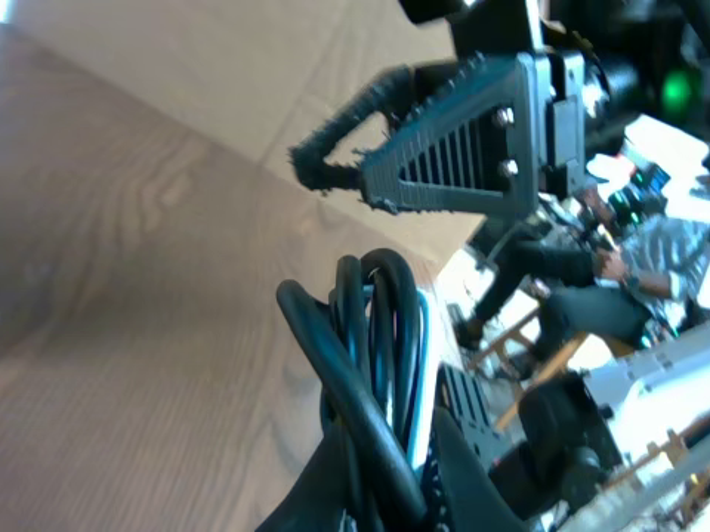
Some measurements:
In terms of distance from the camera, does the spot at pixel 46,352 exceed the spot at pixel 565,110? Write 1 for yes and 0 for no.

1

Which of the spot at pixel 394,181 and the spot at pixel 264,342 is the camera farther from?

spot at pixel 264,342

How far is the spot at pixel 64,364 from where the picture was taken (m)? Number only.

0.37

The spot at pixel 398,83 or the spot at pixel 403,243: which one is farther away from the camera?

spot at pixel 403,243

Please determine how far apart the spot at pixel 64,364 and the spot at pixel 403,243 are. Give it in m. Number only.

0.67

